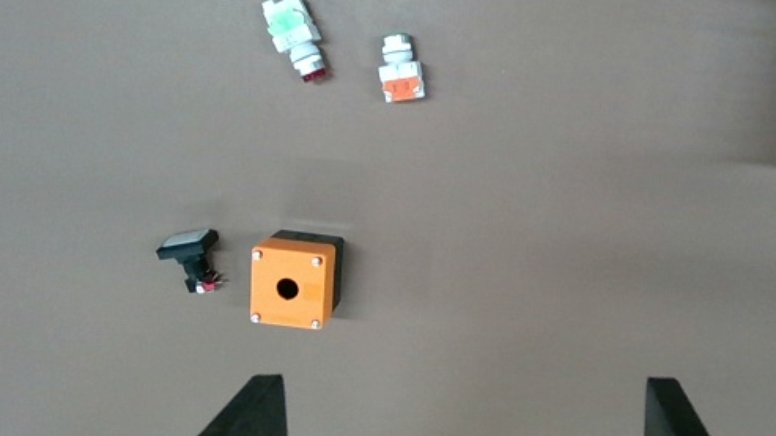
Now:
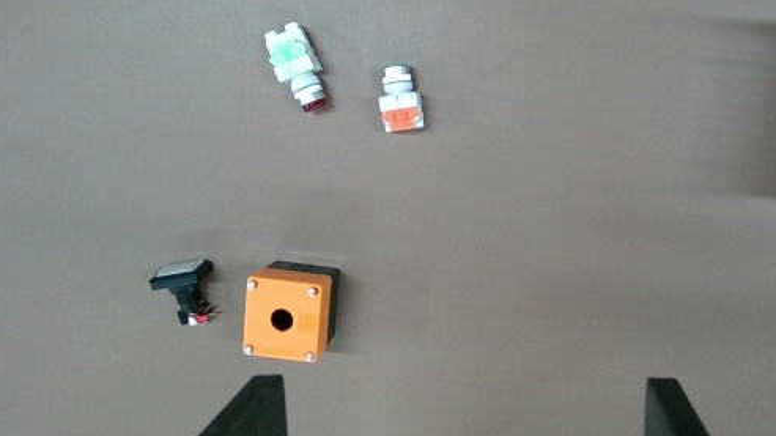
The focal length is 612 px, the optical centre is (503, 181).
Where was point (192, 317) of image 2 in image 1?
[200, 285]
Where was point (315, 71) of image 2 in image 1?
[314, 41]
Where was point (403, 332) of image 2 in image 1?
[407, 299]
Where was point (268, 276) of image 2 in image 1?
[273, 246]
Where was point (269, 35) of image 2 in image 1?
[267, 4]
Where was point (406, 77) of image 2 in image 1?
[406, 47]
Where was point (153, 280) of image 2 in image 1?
[160, 251]
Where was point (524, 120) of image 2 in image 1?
[526, 89]
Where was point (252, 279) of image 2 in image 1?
[257, 249]
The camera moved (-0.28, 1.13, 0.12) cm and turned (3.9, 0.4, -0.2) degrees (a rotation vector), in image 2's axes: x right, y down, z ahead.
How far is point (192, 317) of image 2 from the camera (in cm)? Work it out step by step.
Match in image 1: (200, 285)
Lens distortion: small
With the camera's turn undone = (200, 285) rotated by (-3.9, -0.4, 0.2) degrees = (190, 328)
Parallax in y = 328 - 317 = 11 px
Pixels from centre = 328 - 181 = 147 px
Depth = (focal length * move down - pixels from centre * move ahead) / parallax = (612 * 1.13 - 147 * 0.12) / 11 = (691.56 - 17.64) / 11 = 673.92 / 11 = 61.3 cm
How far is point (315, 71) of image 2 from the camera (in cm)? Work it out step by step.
Match in image 1: (314, 41)
Lens distortion: small
With the camera's turn undone = (314, 41) rotated by (-3.9, -0.4, 0.2) degrees = (312, 83)
Parallax in y = 83 - 71 = 12 px
Pixels from centre = 83 - 181 = -98 px
Depth = (focal length * move down - pixels from centre * move ahead) / parallax = (612 * 1.13 - (-98) * 0.12) / 12 = (691.56 - (-11.76)) / 12 = 703.32 / 12 = 58.6 cm
